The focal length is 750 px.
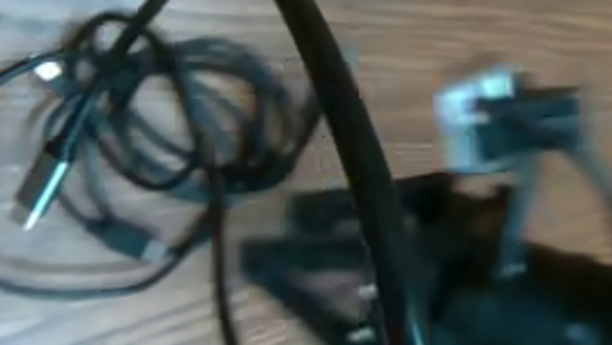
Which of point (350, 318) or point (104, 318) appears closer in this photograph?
point (350, 318)

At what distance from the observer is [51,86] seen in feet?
1.321

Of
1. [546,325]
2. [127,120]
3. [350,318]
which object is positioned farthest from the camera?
[127,120]

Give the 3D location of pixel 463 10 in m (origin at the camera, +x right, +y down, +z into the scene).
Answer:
(0.107, -0.109, 0.494)

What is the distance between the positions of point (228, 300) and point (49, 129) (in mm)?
140

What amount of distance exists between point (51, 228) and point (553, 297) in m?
0.264

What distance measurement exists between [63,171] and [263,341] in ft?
0.518

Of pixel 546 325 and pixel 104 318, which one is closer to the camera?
pixel 546 325

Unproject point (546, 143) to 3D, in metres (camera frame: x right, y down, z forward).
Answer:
(0.087, -0.010, 0.259)

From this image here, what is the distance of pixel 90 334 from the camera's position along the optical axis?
43.3cm

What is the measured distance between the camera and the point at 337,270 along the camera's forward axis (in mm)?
302

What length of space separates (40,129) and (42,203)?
38 mm

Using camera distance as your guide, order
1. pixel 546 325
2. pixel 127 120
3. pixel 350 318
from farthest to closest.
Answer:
pixel 127 120
pixel 350 318
pixel 546 325

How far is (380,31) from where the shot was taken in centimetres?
47.2

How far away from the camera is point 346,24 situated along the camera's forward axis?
0.462 m

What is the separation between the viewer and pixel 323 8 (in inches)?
17.89

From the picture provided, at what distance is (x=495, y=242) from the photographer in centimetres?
28.6

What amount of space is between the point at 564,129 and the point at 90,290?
278 millimetres

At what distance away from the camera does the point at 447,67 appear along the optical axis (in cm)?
49.6

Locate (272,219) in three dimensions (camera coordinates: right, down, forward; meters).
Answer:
(-0.018, 0.029, 0.465)

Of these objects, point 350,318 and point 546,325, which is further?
point 350,318

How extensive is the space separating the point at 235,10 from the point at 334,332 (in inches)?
8.30

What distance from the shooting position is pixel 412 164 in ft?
1.635
